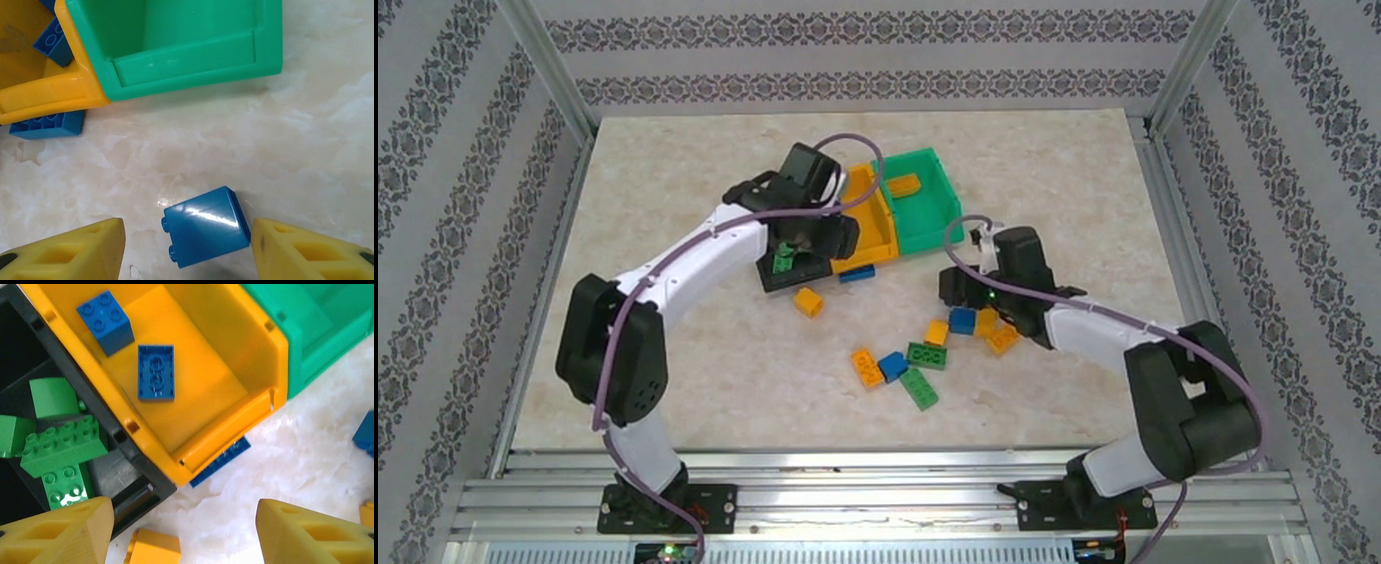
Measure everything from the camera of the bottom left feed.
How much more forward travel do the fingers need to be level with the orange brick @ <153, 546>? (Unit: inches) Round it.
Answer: 2 inches
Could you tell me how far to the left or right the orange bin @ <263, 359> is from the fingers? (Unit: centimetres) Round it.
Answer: 6 centimetres to the right
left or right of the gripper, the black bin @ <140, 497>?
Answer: left
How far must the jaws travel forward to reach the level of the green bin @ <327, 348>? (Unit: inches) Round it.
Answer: 5 inches
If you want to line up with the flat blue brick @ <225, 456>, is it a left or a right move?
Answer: right
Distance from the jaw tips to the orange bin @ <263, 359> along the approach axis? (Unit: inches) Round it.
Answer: 4 inches
